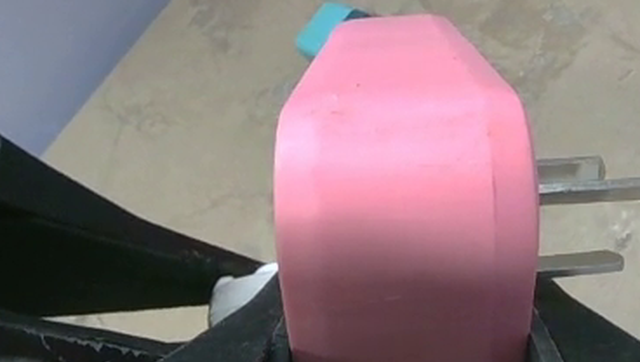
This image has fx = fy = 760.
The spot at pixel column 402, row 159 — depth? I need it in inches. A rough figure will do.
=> About 3 in.
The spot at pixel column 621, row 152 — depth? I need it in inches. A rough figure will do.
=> About 14 in.
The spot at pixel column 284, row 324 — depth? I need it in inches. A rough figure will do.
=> About 4 in.
